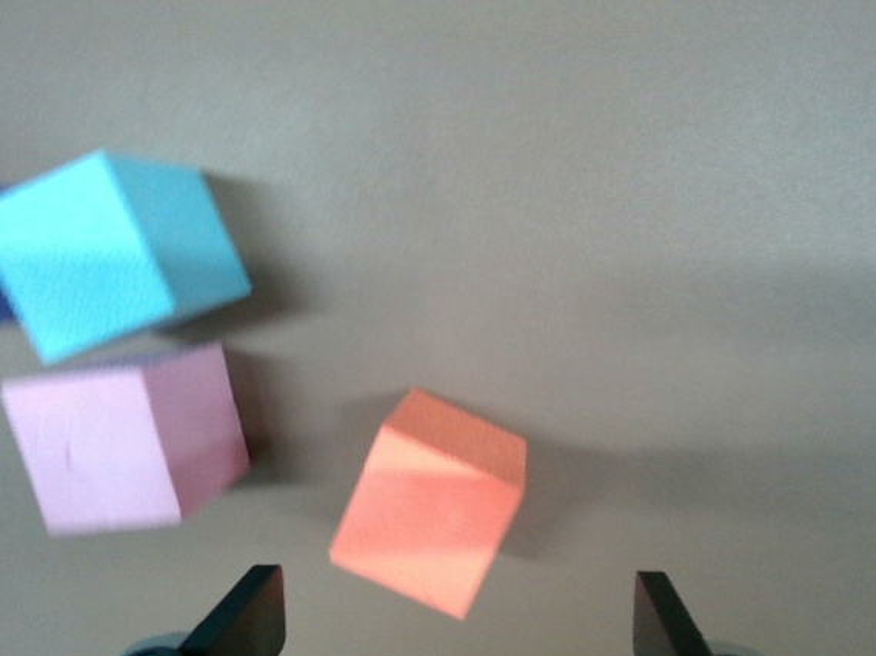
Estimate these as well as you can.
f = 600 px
- Depth to the pink block @ <131, 445>, please. Reply in plain English.
- From the viewpoint of this photo, the pink block @ <131, 445> is 0.234 meters away.
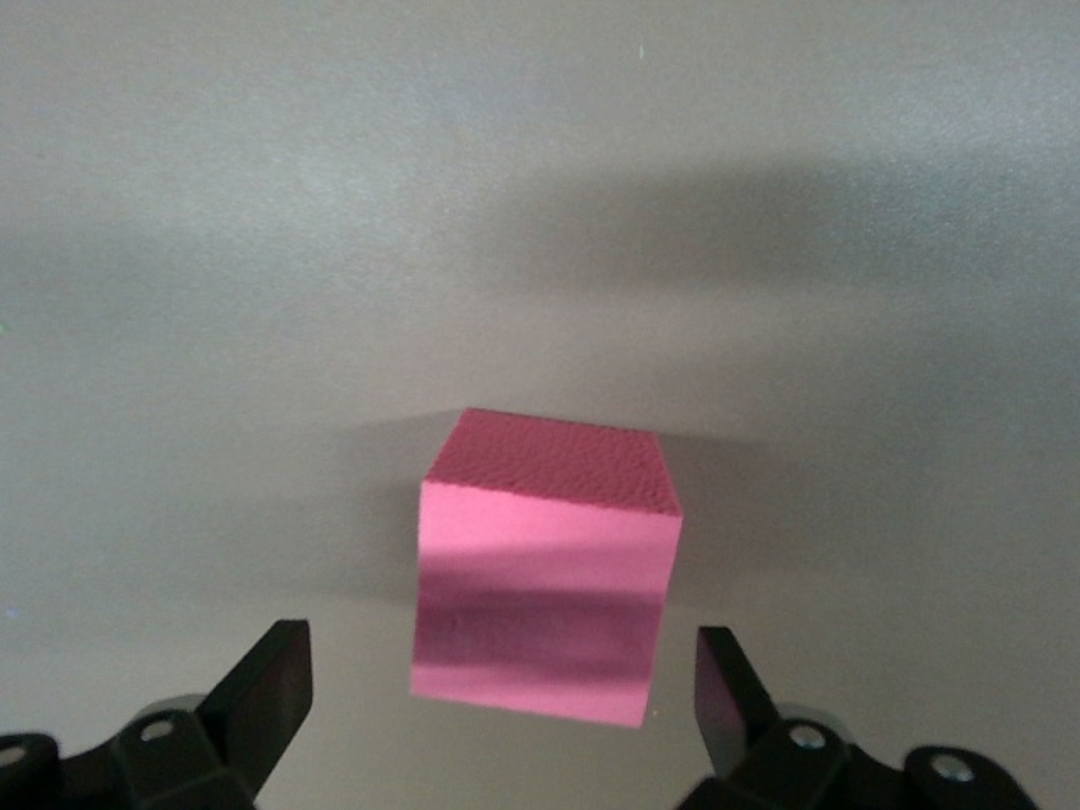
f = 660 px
- Depth to the pink block, please. Reply in plain English.
- From the viewpoint of this photo, the pink block is 0.149 meters away.
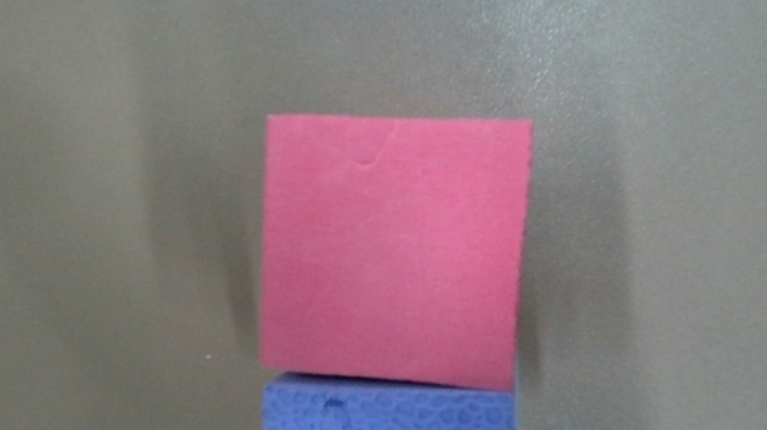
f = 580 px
- Depth to the pink block, please. Reply in plain English.
- From the viewpoint of this photo, the pink block is 0.128 meters away.
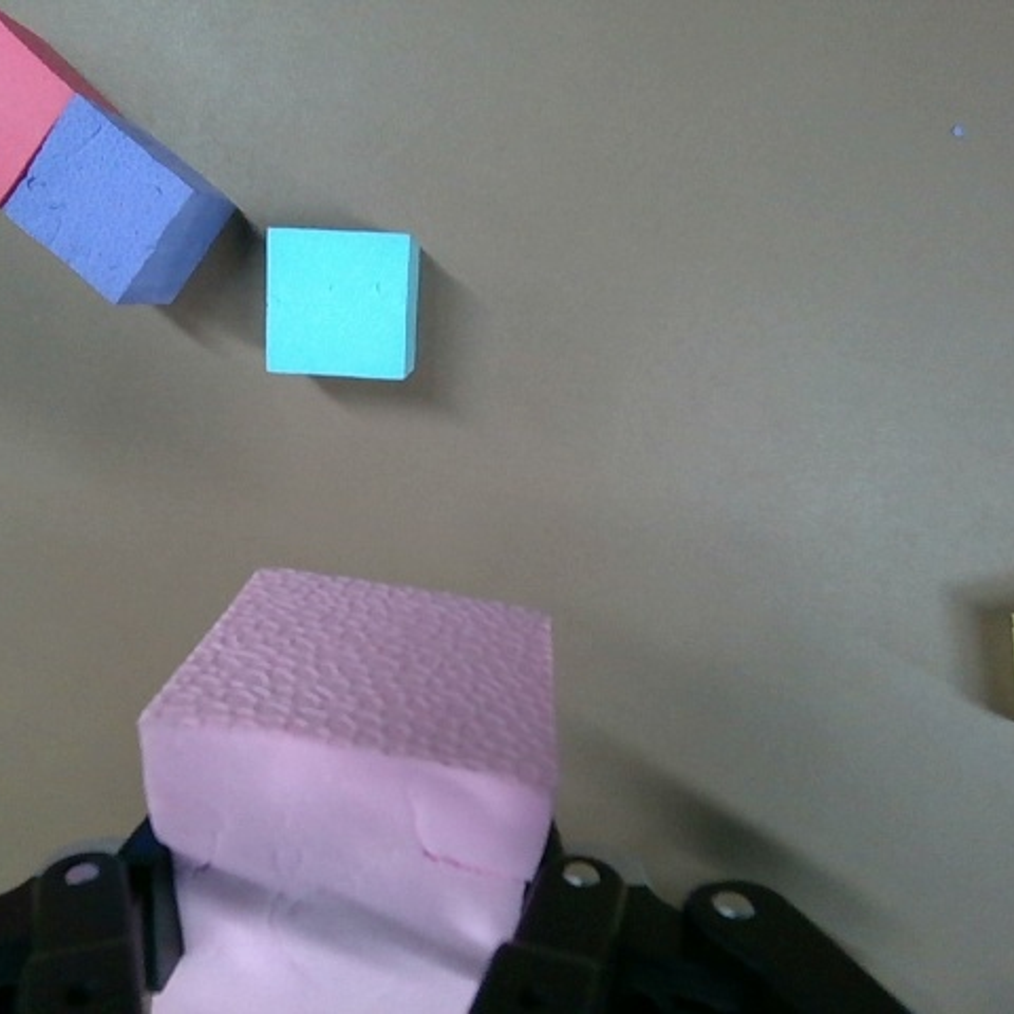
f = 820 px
- Depth to the blue block @ <343, 286>, please. Reply in plain English.
- From the viewpoint of this photo, the blue block @ <343, 286> is 0.338 meters away.
